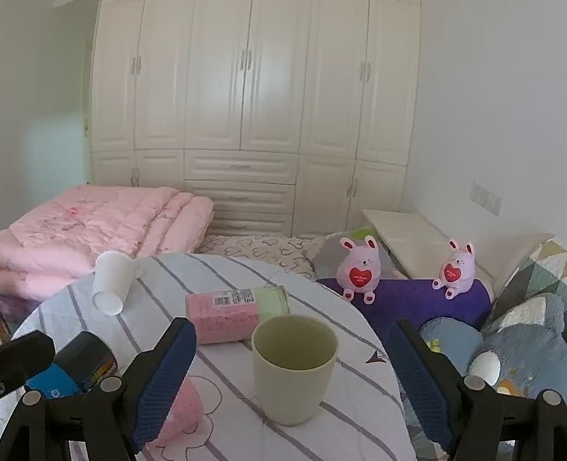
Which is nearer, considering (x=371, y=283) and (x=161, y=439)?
(x=161, y=439)

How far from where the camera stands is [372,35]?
173.5cm

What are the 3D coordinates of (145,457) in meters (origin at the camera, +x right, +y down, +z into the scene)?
(-0.134, 0.214, 0.206)

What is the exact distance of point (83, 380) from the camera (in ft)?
0.764

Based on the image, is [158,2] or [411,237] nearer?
[411,237]

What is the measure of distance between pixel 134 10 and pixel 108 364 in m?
2.401

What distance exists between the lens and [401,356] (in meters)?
0.095

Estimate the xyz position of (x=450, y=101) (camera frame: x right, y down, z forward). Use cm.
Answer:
(95.2, -75.7, 144.0)

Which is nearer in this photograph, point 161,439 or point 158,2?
point 161,439

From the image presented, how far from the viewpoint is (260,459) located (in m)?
0.225

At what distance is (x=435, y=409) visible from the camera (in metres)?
0.066

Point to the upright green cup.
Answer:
[294,370]

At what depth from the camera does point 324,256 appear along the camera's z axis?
1.415 m

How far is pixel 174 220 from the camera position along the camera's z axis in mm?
1370

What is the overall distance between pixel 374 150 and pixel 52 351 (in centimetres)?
217.1

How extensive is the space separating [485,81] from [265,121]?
139.9 cm

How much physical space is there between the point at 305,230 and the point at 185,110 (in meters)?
1.230

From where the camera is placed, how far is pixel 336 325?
43.0cm
